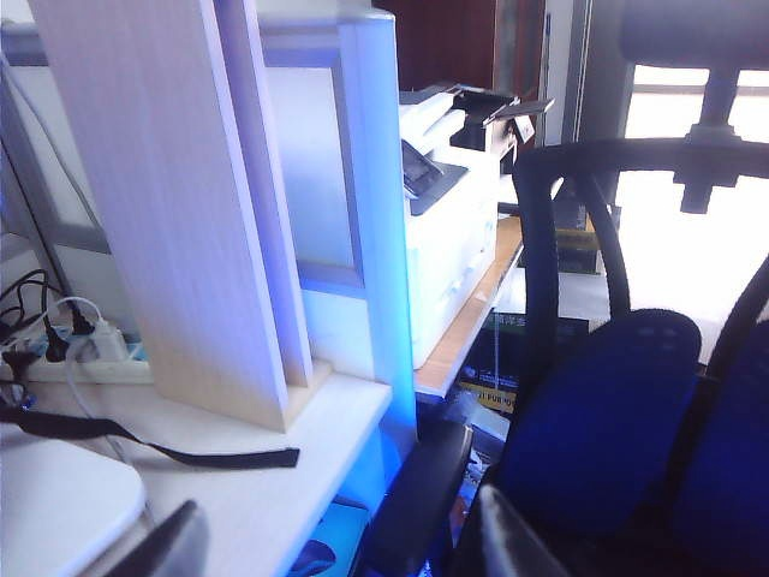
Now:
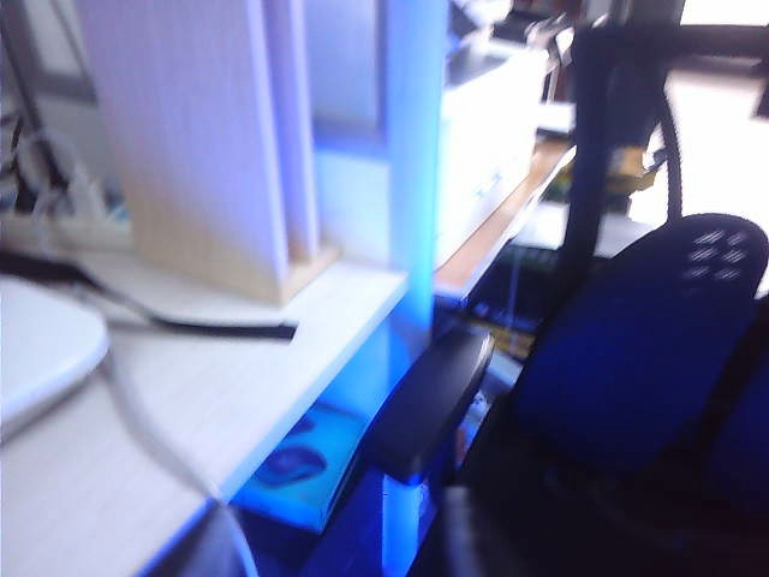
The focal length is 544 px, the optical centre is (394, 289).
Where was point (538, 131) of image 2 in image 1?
[500, 210]
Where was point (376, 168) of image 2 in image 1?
[357, 301]
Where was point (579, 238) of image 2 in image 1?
[541, 330]
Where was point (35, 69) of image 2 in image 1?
[52, 220]
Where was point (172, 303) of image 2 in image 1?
[190, 436]
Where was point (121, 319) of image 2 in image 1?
[149, 459]
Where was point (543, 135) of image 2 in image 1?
[506, 213]
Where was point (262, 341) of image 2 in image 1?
[271, 468]
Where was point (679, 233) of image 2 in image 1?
[624, 329]
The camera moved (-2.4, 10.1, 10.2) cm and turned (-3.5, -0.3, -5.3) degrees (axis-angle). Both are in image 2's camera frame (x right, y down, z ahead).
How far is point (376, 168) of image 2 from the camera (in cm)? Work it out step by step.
In image 1: (357, 301)
Lens distortion: small
With the camera's turn undone = (357, 301) rotated by (3.5, 0.3, 5.3) degrees = (360, 264)
Parallax in y = 264 - 168 = 96 px
Pixels from centre = 264 - 289 = -25 px
Depth = (focal length × move down - pixels from centre × move ahead) / parallax = (544 × 10.1 - (-25) × 10.2) / 96 = (5494.4 - (-255)) / 96 = 5749.4 / 96 = 59.9 cm
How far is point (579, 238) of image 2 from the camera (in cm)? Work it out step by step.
In image 1: (541, 330)
Lens distortion: small
With the camera's turn undone = (541, 330) rotated by (3.5, 0.3, 5.3) degrees = (541, 310)
Parallax in y = 310 - 238 = 72 px
Pixels from centre = 310 - 289 = 21 px
Depth = (focal length × move down - pixels from centre × move ahead) / parallax = (544 × 10.1 - 21 × 10.2) / 72 = (5494.4 - 214.2) / 72 = 5280.2 / 72 = 73.3 cm
